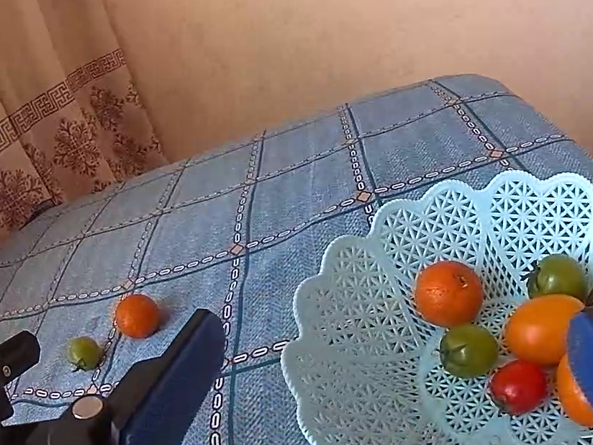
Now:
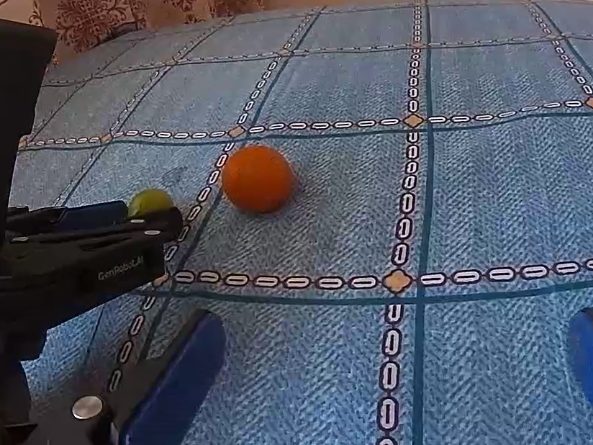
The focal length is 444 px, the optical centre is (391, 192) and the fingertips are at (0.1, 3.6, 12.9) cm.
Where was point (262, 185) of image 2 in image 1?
[138, 320]
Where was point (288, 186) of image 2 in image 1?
[157, 317]
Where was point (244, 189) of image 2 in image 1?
[128, 326]
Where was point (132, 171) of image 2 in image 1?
[65, 325]
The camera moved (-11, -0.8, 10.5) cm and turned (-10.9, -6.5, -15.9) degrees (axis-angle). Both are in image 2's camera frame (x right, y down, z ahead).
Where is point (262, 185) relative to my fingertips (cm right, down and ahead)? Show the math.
Match in image 1: (138, 320)
Lens distortion: too large to triangulate
Estimated depth ≈ 22.8 cm
Right of the camera ≈ -6.8 cm
Down from the camera ≈ -0.4 cm
From the fingertips = (right, down, depth) - fingertips = (-6.8, -0.4, 22.8) - (0.1, 3.6, 12.9) = (-6.9, -4.0, 9.9) cm
Between the fingers? no
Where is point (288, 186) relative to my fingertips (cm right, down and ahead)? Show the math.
Match in image 1: (157, 317)
Lens distortion: too large to triangulate
Estimated depth ≈ 23.8 cm
Right of the camera = (x - centre x) × depth / focal length = (288 - 391) × 23.8 / 444 = -5.5 cm
Down from the camera = (y - centre y) × depth / focal length = (186 - 192) × 23.8 / 444 = -0.3 cm
From the fingertips = (right, down, depth) - fingertips = (-5.5, -0.3, 23.8) - (0.1, 3.6, 12.9) = (-5.6, -3.9, 10.9) cm
Between the fingers? no
